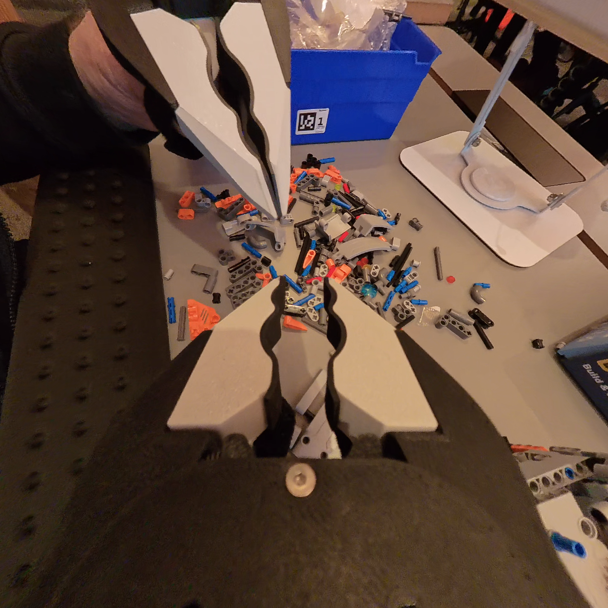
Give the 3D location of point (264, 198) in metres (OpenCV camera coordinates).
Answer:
(-0.021, -0.055, 0.134)

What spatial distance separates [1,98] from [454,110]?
1.895ft

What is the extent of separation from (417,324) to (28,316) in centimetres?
31.9

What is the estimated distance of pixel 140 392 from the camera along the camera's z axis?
0.176 m

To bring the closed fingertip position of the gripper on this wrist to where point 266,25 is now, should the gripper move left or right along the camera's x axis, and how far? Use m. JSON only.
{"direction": "left", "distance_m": 0.019}

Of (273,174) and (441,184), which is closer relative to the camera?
(273,174)

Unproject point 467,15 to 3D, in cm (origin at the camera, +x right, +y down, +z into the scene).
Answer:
(148.0, -260.7, 230.4)

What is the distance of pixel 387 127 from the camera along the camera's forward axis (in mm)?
360

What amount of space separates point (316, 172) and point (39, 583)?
1.152 feet

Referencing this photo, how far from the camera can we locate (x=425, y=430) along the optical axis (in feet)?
0.205

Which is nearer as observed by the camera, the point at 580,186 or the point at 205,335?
the point at 205,335

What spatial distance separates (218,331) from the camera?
9.2 centimetres

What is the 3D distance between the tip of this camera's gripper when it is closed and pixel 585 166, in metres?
0.563

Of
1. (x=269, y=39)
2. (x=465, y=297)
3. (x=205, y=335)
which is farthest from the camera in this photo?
(x=465, y=297)

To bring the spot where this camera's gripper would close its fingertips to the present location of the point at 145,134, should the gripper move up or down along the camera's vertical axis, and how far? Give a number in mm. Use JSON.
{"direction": "up", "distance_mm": 141}

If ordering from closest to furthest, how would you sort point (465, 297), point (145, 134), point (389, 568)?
point (389, 568) → point (145, 134) → point (465, 297)

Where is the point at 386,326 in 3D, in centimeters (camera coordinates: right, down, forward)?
(3.1, 0.8, 9.6)

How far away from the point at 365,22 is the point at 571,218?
362 mm

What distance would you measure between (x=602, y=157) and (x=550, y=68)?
76.0 cm

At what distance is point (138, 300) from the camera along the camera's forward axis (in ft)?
0.673

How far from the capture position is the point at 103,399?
6.72 inches

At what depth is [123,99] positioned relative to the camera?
182 mm

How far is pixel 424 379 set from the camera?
2.96 inches

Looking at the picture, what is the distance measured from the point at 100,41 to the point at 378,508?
26.4cm

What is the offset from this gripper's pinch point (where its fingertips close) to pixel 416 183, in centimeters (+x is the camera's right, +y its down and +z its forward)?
(15.0, -14.6, 19.0)

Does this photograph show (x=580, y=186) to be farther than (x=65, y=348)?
Yes

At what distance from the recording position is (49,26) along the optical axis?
0.183m
